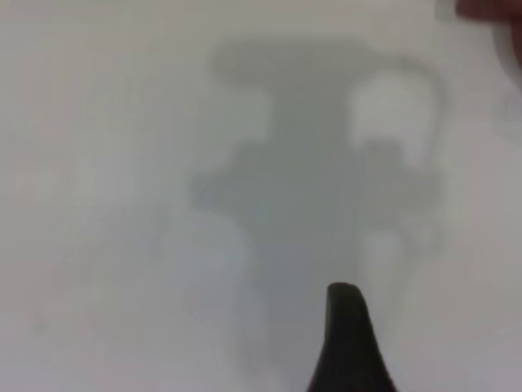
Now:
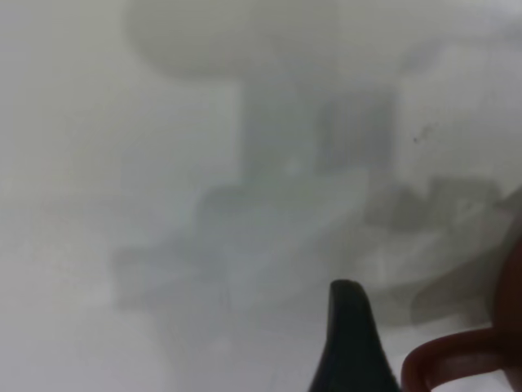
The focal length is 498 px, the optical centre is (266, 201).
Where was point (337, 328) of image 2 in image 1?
on the gripper
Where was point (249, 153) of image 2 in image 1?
out of view
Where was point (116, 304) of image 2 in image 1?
out of view
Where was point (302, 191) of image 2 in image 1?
out of view
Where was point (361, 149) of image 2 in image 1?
out of view
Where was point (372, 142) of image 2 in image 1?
out of view
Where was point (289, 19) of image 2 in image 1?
out of view
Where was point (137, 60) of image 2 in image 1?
out of view
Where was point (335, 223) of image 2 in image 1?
out of view
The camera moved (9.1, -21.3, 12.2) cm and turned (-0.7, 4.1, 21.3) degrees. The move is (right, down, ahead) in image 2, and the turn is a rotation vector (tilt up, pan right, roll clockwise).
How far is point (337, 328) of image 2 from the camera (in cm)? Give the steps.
Match in image 1: it moves with the camera, so can't triangulate
Depth ≈ 10.1 cm
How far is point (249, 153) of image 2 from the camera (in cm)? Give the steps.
Match in image 1: out of view, so can't triangulate
Depth ≈ 17.1 cm
